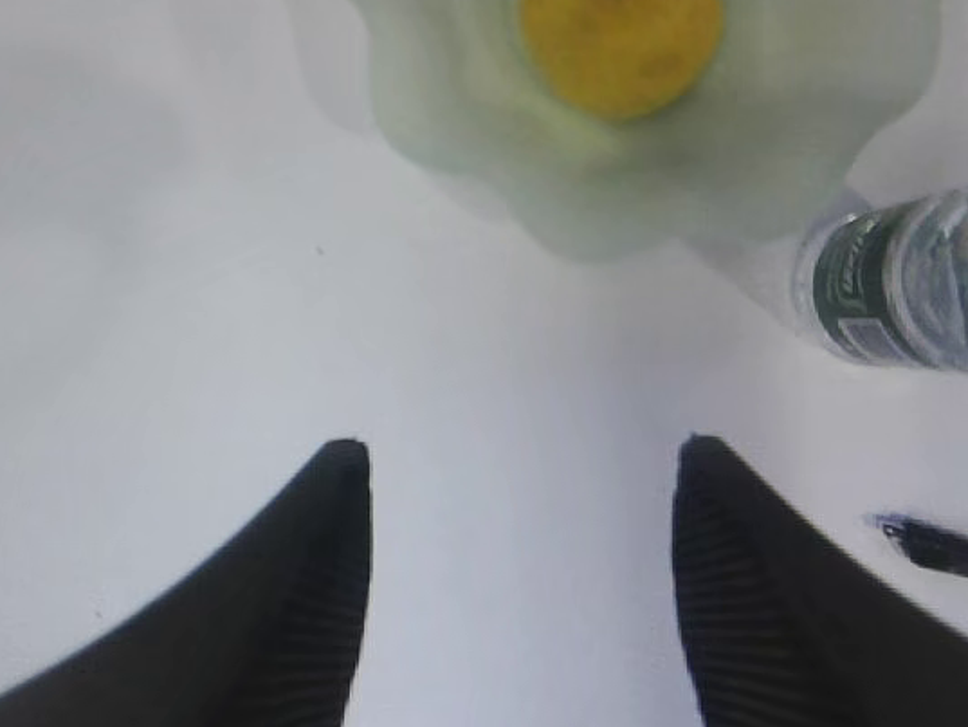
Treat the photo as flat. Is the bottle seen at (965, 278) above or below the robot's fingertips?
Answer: above
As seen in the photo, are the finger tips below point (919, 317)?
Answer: yes
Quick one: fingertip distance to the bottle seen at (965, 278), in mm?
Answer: roughly 172 mm
